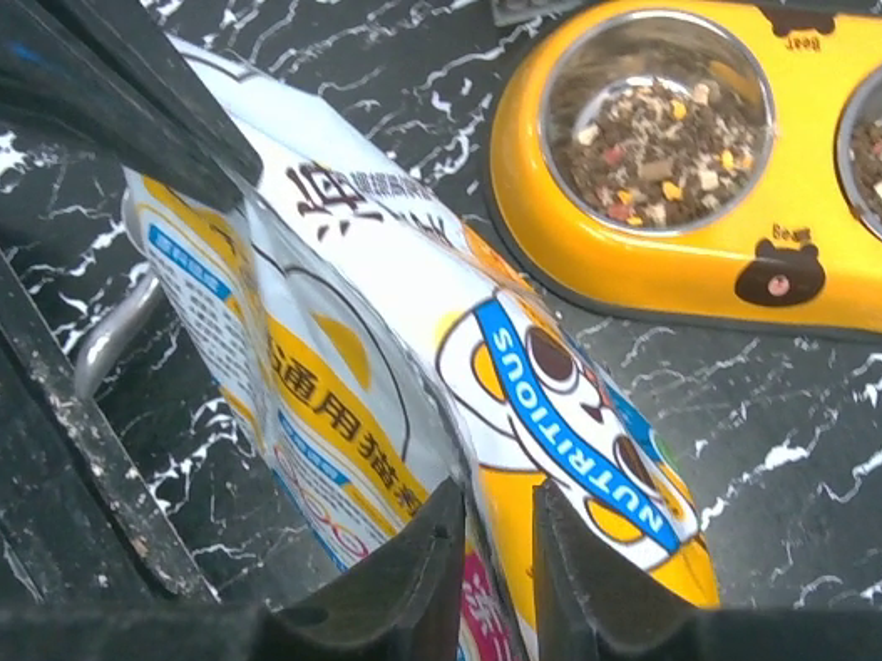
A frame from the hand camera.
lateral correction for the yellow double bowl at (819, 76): right
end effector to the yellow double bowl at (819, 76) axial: 31.9 cm
